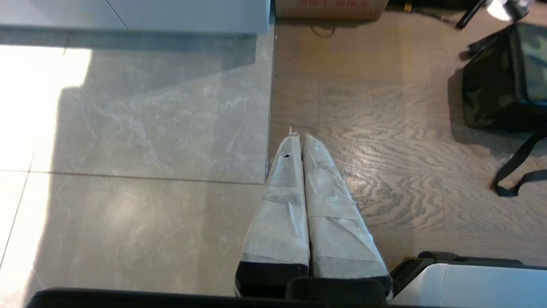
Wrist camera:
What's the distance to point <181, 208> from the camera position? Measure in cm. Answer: 67.9cm
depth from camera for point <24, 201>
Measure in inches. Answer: 27.8in
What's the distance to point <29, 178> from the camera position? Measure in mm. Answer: 722mm
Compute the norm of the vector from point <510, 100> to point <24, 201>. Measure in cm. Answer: 117.4cm
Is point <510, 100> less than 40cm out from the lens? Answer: no
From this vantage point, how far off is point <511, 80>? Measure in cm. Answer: 58.5cm
